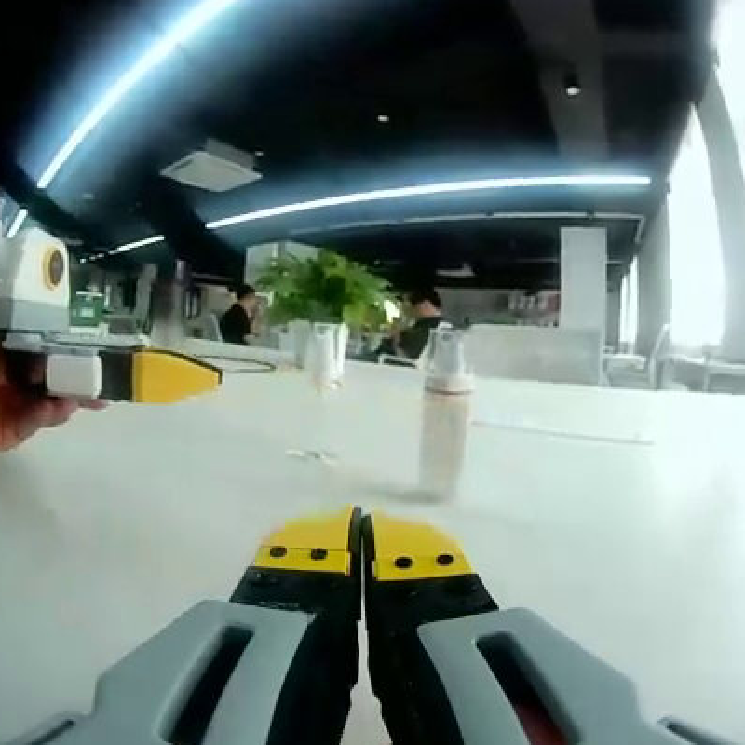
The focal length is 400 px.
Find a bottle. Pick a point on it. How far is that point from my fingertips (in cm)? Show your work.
Where the fingertips would meet: at (409, 484), depth ≈ 12.8 cm
Bottle: at (447, 373), depth ≈ 27.9 cm
Forward = object depth - fingertip depth = 27.9 - 12.8 = 15.1 cm
Right of the fingertips ≈ 4.0 cm
Down from the fingertips ≈ -1.9 cm
Total distance = √(forward² + right² + down²) = √(15.1² + 4.0² + (-1.9)²) = 15.7 cm
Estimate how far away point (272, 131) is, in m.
3.29
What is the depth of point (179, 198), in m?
4.48
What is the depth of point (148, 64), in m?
2.04
